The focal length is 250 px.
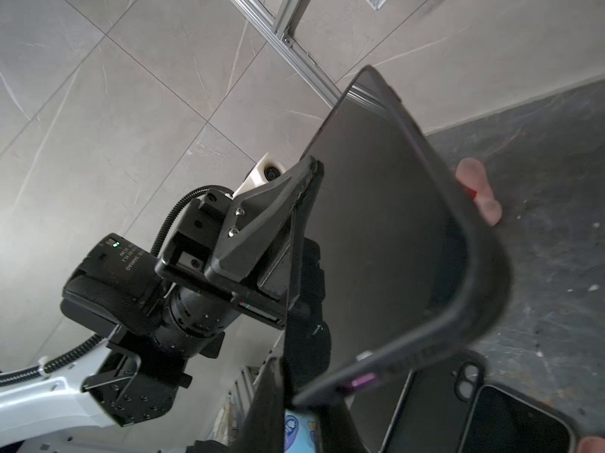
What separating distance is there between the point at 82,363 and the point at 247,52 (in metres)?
0.682

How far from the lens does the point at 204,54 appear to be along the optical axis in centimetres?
61.4

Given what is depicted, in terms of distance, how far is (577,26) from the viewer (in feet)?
1.150

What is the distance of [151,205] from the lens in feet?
1.908

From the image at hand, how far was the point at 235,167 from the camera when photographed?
0.649 m

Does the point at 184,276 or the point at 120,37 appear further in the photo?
the point at 120,37

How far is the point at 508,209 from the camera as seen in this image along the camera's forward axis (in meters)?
0.355

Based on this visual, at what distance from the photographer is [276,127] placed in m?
0.686

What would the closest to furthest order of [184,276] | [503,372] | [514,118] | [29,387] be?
[184,276], [29,387], [503,372], [514,118]

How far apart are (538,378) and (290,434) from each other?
0.988 ft

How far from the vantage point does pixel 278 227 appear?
0.145 metres

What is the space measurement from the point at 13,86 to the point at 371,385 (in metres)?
0.774

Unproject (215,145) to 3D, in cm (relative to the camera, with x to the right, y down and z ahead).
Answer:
(-21.7, -18.7, 63.0)

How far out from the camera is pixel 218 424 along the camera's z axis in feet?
1.888

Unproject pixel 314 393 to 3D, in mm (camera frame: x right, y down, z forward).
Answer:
(3, 44, 71)

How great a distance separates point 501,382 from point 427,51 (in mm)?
522

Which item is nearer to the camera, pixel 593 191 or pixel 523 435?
pixel 523 435

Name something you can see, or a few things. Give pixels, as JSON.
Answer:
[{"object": "black phone case", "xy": [478, 266]}, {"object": "dark screen", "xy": [376, 235]}]
